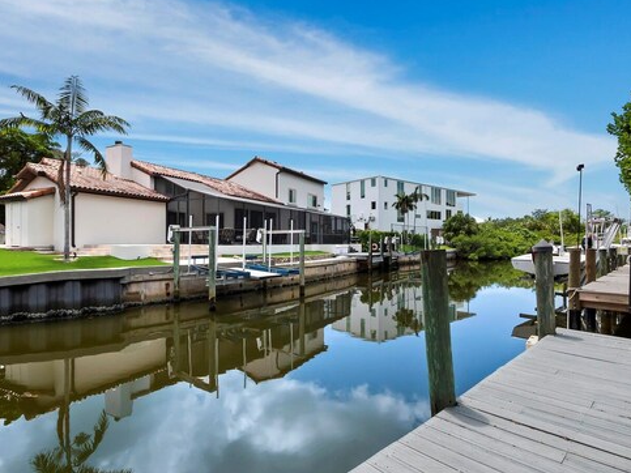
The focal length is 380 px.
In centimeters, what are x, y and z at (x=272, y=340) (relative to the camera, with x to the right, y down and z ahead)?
(-119, 294, 1076)

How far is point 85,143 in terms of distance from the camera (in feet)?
53.9

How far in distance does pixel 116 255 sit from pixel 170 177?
8.76 m

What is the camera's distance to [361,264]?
1115 inches

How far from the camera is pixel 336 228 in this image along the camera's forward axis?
33.3 metres

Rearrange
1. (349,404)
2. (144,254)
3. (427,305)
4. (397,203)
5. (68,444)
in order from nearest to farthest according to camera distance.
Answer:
(427,305), (68,444), (349,404), (144,254), (397,203)

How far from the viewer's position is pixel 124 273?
13706mm

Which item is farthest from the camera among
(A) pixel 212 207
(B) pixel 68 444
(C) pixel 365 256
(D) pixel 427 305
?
(C) pixel 365 256

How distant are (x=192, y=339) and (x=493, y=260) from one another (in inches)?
1551

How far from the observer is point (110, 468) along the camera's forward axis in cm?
465

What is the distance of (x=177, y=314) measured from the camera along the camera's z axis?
13.5 m

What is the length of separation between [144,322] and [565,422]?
39.1 feet

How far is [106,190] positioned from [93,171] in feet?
18.1

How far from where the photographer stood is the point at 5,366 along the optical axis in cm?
823

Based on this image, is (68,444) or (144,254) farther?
(144,254)

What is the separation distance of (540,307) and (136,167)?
24.6 metres

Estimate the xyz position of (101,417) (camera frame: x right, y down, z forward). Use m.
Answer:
(-3.36, 2.85, 6.05)

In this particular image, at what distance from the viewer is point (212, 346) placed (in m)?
9.98

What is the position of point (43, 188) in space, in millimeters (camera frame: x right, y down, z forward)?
(-13132, -2296, 18943)

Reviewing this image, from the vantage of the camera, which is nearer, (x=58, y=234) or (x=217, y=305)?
(x=217, y=305)

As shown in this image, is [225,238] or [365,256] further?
[365,256]

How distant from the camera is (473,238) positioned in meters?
41.5

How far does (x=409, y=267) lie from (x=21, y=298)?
29.6m
